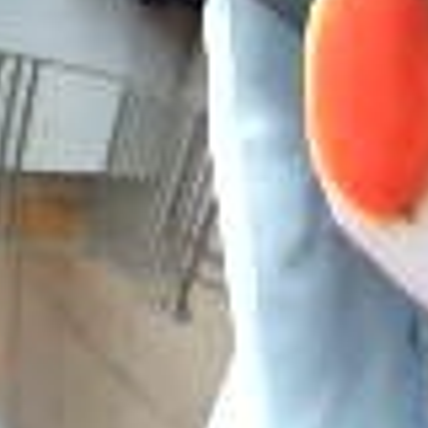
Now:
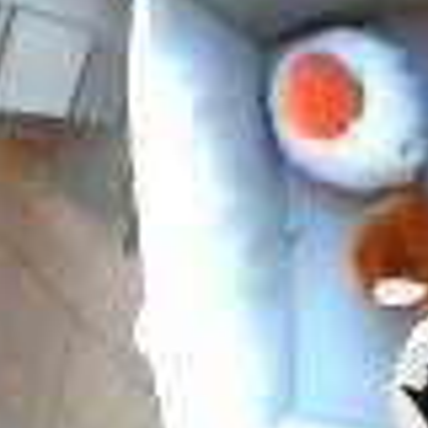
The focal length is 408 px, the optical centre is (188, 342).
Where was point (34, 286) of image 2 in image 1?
[79, 344]
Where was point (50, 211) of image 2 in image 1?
[92, 270]
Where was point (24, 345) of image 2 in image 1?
[71, 403]
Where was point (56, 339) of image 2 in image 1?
[103, 398]
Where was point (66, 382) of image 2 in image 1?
out of view
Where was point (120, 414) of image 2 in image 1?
out of view
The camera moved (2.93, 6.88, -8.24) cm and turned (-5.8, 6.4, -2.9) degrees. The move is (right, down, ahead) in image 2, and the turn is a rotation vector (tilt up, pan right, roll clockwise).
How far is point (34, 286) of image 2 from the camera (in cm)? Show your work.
Match in image 1: (79, 344)
Lens distortion: too large to triangulate
Estimated depth ≈ 209.6 cm
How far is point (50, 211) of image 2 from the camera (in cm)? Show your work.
Match in image 1: (92, 270)
Lens distortion: too large to triangulate
Estimated depth ≈ 185.9 cm
